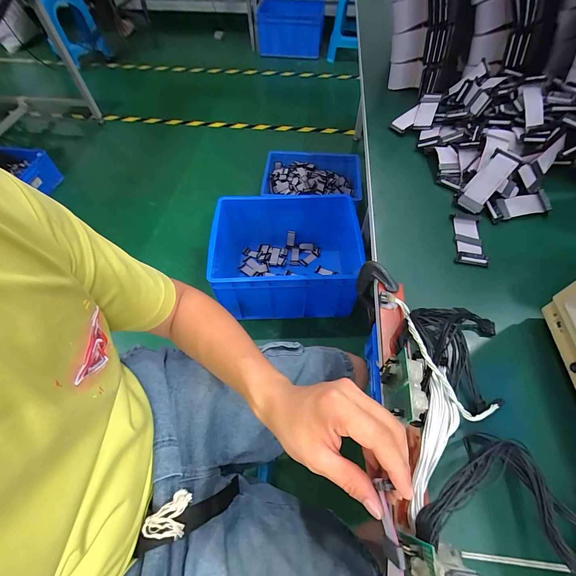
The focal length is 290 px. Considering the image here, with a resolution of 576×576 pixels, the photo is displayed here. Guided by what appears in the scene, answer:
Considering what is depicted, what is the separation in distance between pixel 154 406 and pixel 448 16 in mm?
779

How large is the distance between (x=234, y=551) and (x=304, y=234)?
1.205 metres

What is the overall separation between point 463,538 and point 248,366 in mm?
246

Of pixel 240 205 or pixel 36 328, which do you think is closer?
pixel 36 328

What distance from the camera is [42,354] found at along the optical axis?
0.223m

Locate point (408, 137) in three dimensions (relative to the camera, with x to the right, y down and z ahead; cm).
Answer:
(24.3, -30.4, 59.1)

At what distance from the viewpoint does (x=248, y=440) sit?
0.474m

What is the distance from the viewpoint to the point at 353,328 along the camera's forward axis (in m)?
1.196

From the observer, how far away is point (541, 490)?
251 mm

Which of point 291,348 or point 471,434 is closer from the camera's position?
point 471,434

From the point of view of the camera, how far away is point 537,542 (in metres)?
0.257

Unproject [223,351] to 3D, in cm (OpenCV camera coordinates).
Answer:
(-7.6, 7.6, 34.9)

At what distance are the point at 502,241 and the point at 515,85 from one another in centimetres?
30.8

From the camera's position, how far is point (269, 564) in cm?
39.2

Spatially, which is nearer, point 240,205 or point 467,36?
point 467,36

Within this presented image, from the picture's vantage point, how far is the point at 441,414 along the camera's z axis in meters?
0.271

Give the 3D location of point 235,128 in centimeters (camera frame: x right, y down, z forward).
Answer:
(-40.7, -123.3, 226.9)

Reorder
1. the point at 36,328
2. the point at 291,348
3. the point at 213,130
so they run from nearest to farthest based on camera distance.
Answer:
the point at 36,328
the point at 291,348
the point at 213,130

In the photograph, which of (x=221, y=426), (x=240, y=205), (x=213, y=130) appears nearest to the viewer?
(x=221, y=426)

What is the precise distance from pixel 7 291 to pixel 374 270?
36.5 centimetres

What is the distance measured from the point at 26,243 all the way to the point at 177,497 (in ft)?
1.021

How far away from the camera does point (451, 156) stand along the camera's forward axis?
51.0 cm

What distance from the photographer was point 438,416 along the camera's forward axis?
0.885 ft
